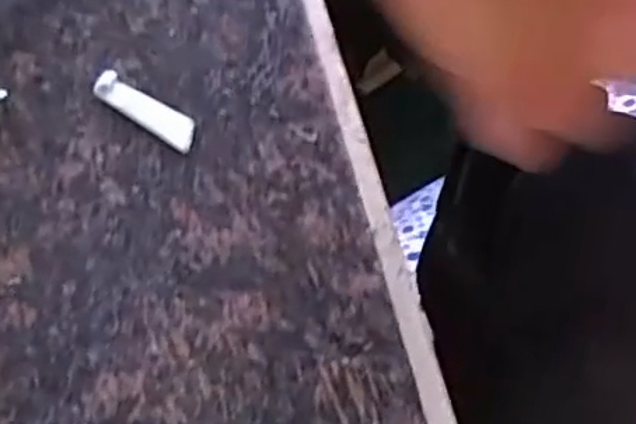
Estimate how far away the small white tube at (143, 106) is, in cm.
27.5
